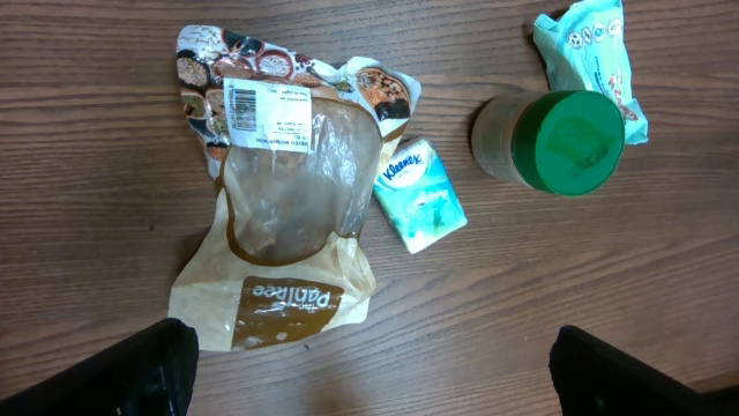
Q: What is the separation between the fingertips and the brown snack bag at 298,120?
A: 15.7 centimetres
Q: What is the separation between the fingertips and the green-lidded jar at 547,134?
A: 18.8 centimetres
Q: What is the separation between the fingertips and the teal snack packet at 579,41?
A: 28.8 centimetres
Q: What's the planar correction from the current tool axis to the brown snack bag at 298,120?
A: 4.3 centimetres to the left, then 2.2 centimetres up
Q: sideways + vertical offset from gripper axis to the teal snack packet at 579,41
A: 15.5 centimetres to the right, then 6.3 centimetres up
